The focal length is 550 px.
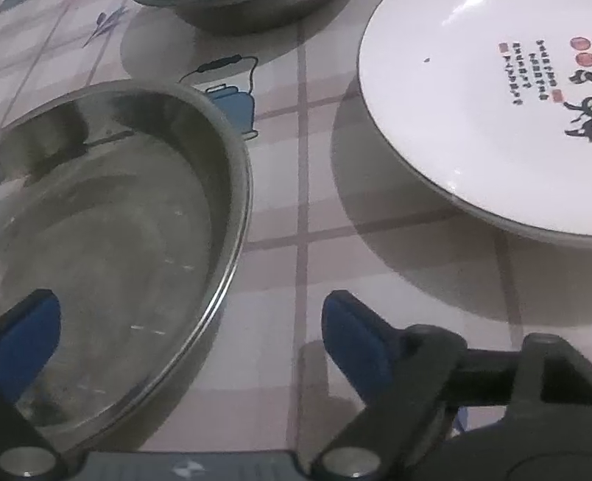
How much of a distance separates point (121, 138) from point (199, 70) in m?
0.079

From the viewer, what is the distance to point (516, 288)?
0.173 meters

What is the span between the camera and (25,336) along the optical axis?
10.6 centimetres

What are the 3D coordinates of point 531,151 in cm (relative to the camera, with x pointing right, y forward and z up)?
(8.9, 19.1, 3.0)

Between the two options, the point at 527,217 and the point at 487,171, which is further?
the point at 487,171

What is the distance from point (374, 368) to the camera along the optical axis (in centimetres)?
11.0

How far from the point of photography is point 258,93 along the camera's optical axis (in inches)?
10.76

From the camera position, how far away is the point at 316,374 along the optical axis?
17.9 cm

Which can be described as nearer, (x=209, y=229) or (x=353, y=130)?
(x=209, y=229)

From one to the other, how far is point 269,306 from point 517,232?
92mm

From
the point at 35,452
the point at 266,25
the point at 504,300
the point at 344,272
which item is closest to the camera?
the point at 35,452

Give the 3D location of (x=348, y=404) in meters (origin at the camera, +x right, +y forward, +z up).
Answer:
(0.018, 0.169, -0.052)

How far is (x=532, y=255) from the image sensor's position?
0.178 m

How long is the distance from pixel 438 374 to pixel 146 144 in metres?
0.189

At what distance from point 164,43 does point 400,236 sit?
0.727 ft

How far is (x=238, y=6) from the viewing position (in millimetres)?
272

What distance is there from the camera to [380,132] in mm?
183

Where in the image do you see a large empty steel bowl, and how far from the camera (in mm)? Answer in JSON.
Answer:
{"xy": [79, 238], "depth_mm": 219}

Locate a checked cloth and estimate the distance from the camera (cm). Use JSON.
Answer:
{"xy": [513, 334], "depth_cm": 16.5}
